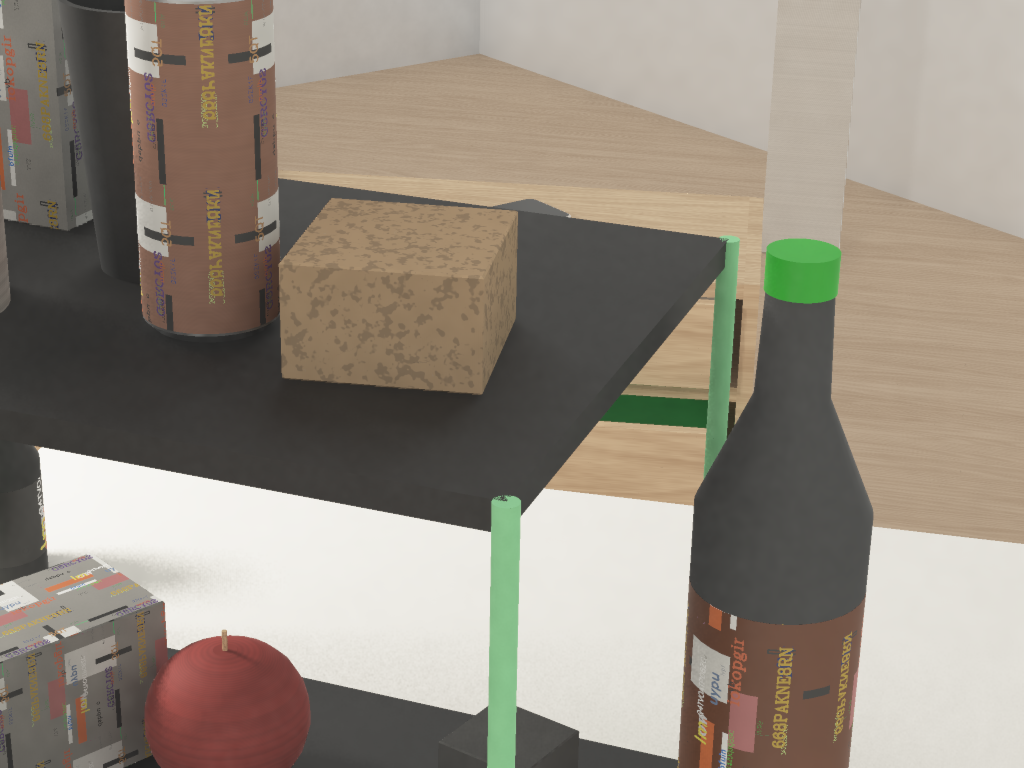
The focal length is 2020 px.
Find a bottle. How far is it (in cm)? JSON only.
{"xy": [779, 549], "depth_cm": 82.4}
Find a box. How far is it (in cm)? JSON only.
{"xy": [399, 295], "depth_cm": 70.8}
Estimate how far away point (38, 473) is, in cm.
114.9
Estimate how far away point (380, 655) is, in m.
1.10
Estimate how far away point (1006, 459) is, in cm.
278.2
